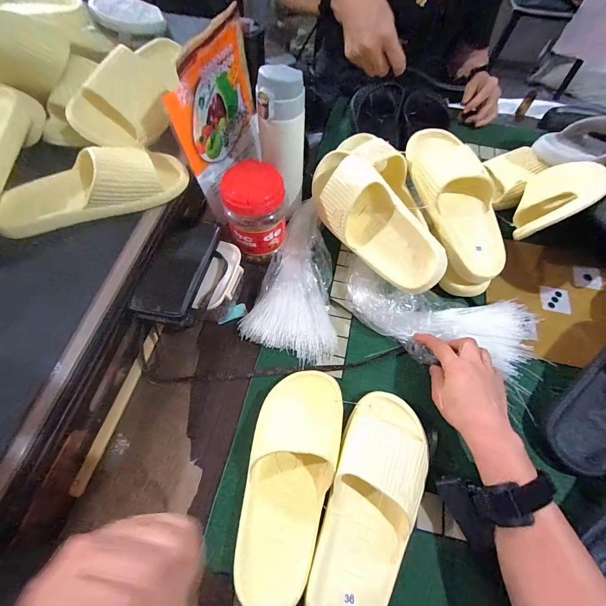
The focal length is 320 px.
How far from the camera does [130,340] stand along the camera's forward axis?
1.447 ft

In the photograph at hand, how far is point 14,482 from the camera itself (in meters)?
0.309

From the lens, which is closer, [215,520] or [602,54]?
[215,520]

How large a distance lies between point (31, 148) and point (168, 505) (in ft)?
1.627

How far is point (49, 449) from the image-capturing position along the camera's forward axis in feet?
1.106

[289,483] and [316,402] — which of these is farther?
[316,402]

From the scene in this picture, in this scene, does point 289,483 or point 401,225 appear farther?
point 401,225

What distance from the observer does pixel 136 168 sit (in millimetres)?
410

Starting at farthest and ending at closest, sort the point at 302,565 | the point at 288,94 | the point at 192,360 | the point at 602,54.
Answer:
the point at 602,54 → the point at 192,360 → the point at 288,94 → the point at 302,565

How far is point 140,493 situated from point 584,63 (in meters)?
2.646

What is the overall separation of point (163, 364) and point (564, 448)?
52.7cm

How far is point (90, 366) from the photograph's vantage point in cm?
37.2

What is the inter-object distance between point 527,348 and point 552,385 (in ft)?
0.196

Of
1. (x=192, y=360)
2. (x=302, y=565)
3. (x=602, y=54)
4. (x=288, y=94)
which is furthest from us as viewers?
(x=602, y=54)

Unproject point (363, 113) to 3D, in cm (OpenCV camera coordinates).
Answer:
(12.5, -39.3, 66.7)

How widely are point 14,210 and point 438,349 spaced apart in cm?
57.3

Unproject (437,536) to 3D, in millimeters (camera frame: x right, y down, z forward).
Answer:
(151, 263, 363)

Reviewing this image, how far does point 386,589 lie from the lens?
0.329 m

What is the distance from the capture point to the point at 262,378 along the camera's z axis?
443 mm

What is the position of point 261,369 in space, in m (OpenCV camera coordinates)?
(-0.058, 0.093, 0.449)

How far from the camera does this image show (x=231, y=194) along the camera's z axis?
1.427ft

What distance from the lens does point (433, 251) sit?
1.363ft

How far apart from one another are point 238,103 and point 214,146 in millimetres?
85
